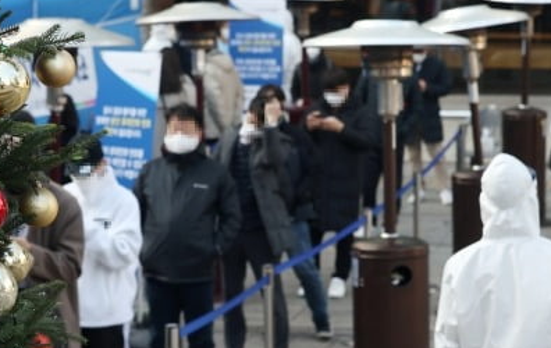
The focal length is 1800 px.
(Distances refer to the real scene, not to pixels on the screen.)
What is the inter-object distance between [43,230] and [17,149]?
505 centimetres

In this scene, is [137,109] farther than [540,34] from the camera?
No

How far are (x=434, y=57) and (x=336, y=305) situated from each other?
16.5 feet

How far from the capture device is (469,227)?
15.7 m

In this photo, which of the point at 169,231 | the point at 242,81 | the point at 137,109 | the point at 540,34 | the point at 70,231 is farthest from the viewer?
the point at 540,34

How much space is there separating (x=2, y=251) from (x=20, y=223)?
0.14 meters

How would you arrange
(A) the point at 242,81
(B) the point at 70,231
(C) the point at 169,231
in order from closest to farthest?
(B) the point at 70,231
(C) the point at 169,231
(A) the point at 242,81

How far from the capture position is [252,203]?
41.0 ft

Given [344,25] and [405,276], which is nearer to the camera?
[405,276]

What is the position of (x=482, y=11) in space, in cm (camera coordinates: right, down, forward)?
(179, -140, 1561)

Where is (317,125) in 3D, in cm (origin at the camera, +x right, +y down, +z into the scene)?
(34, -39, 1445)

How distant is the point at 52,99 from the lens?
13070 mm

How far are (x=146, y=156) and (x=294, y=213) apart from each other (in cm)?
122

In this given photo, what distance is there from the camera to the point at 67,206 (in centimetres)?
935

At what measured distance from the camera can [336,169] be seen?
576 inches

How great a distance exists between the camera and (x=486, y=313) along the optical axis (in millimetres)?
7530

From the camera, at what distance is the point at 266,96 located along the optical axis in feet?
42.0

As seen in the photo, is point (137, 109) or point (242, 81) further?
point (242, 81)

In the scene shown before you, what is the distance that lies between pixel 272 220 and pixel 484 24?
378 centimetres

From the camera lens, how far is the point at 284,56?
1930 centimetres

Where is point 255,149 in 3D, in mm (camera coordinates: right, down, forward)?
(-141, -170, 12560)

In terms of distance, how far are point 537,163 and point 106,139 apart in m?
6.50

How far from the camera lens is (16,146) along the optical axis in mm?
4382
